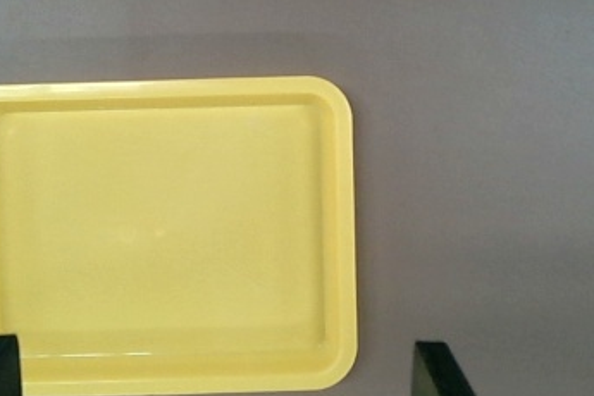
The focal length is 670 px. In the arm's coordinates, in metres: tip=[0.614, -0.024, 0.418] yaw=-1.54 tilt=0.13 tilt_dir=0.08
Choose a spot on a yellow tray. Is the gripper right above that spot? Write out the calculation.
Yellow tray: at (157, 229)
Where the gripper would land: (254, 186)
Error right in the image: about -0.085 m
Error up in the image: about -0.035 m
Image right, in the arm's axes = (cos(yaw), sin(yaw)) = (cos(-1.54), sin(-1.54)) = (0.031, -1.000)
Image up, in the arm's axes = (-sin(yaw), cos(yaw)) = (1.000, 0.031)
Move = error right * image right + error up * image up = -0.085 * (0.031, -1.000) + (-0.035) * (1.000, 0.031) = (-0.038, 0.084) m
New position = tip + move = (0.614, -0.024) + (-0.038, 0.084) = (0.576, 0.060) m
Distance to move = sqrt((-0.038)^2 + 0.084^2) = 0.092 m
Lined up (within 0.02 m)? 0.092 >= 0.02, so no
